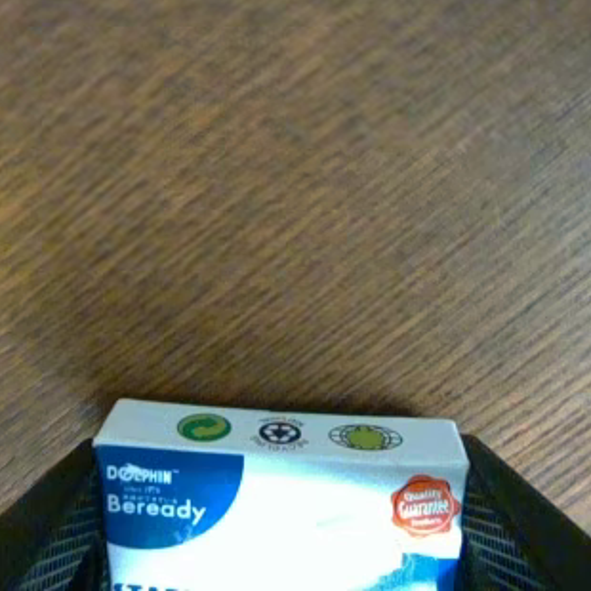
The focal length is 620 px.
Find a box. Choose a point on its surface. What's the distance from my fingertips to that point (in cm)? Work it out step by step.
Where the fingertips would meet: pixel (280, 468), depth ~ 9.5 cm
Box: pixel (262, 498), depth ~ 8.1 cm
Forward = object depth - fingertip depth = 8.1 - 9.5 = -1.4 cm
Right of the fingertips ~ -0.2 cm
Down from the fingertips ~ -0.1 cm
Total distance = sqrt(forward**2 + right**2 + down**2) = sqrt((-1.4)**2 + (-0.2)**2 + (-0.1)**2) = 1.4 cm
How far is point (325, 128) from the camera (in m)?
0.090
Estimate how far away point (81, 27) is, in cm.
8.7
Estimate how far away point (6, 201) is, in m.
0.093
